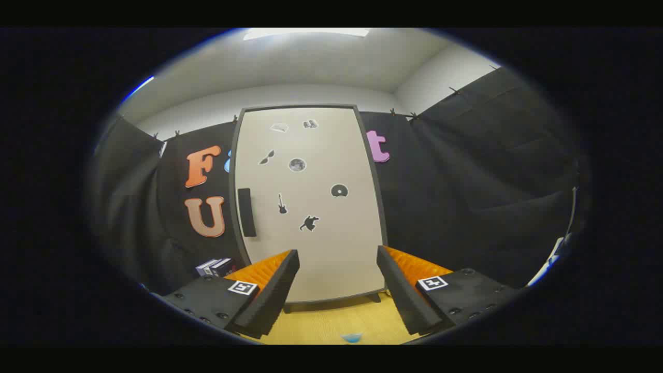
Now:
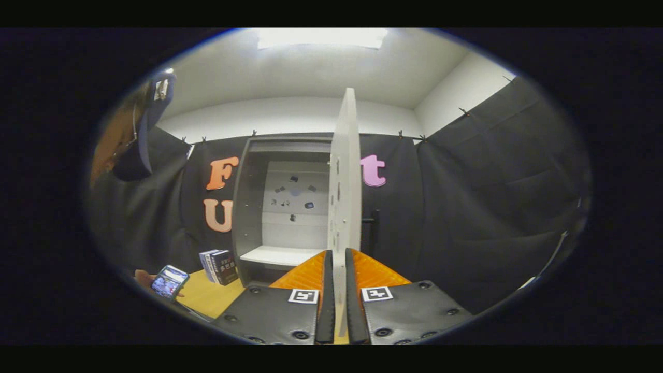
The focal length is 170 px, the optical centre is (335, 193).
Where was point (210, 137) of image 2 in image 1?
[184, 130]
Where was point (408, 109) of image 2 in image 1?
[388, 93]
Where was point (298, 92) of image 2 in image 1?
[273, 80]
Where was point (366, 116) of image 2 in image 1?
[350, 98]
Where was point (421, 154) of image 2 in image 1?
[416, 129]
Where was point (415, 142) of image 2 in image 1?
[408, 119]
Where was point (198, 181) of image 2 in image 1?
[175, 179]
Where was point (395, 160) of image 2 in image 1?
[393, 136]
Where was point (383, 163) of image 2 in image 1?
[384, 139]
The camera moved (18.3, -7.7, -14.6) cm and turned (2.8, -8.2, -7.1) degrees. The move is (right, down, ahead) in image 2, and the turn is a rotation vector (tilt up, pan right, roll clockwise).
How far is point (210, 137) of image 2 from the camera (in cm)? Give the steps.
Match in image 1: (184, 130)
Lens distortion: too large to triangulate
Depth by eye: about 178.7 cm
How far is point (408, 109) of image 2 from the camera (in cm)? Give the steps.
Match in image 1: (388, 93)
Lens distortion: too large to triangulate
Depth by eye: about 227.0 cm
